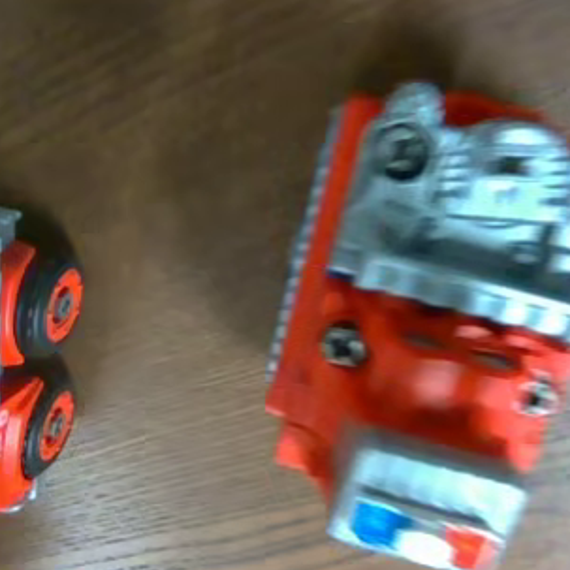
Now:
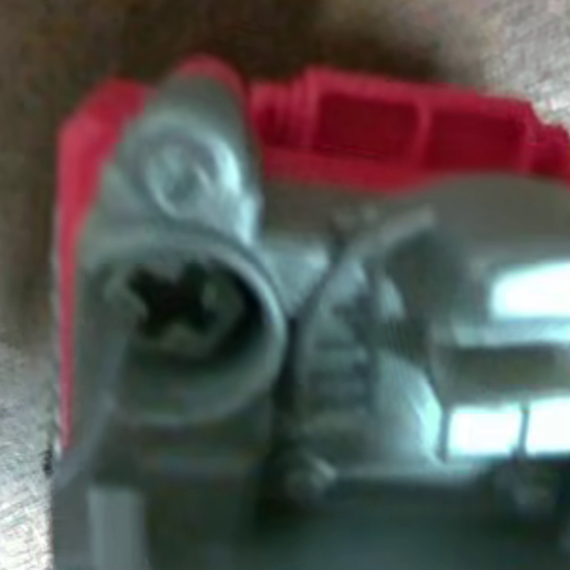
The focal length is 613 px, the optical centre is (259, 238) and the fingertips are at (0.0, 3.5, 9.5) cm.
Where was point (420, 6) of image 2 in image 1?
[508, 80]
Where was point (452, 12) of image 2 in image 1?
[524, 85]
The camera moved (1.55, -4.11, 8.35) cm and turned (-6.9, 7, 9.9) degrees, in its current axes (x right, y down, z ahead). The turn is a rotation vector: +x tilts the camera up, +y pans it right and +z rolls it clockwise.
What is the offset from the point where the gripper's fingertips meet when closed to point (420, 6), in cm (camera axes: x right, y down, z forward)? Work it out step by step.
Match in image 1: (508, 80)
Lens distortion: small
Corrected for the turn = (508, 80) rotated by (6.9, -7, -9.9) degrees = (397, -28)
Parallax in y = -28 - 6 = -34 px
Pixels from centre = -28 - 238 = -266 px
Depth = (focal length * move down - pixels from centre * move ahead) / parallax = (613 * (-4.11) - (-266) * 8.35) / (-34) = (-2519.43 - (-2221.1)) / (-34) = -298.33 / (-34) = 8.8 cm
Right of the camera = (x - centre x) * depth / focal length = (420 - 259) * 8.8 / 613 = 2.3 cm
Down from the camera = (y - centre y) * depth / focal length = (6 - 238) * 8.8 / 613 = -3.3 cm
From the fingertips = (right, down, depth) - fingertips = (2.3, -3.3, 8.8) - (0.0, 3.5, 9.5) = (2.3, -6.8, -0.7) cm
Between the fingers? no
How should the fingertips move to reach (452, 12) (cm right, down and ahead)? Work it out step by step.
Match in image 1: (524, 85)
Lens distortion: small, but the shift is too small to rely on once the turn is undone
Depth by eye ~ 8.6 cm
Right of the camera = (x - centre x) * depth / focal length = (452 - 259) * 8.6 / 613 = 2.7 cm
Down from the camera = (y - centre y) * depth / focal length = (12 - 238) * 8.6 / 613 = -3.2 cm
From the fingertips = (right, down, depth) - fingertips = (2.7, -3.2, 8.6) - (0.0, 3.5, 9.5) = (2.7, -6.7, -0.9) cm
Between the fingers? no
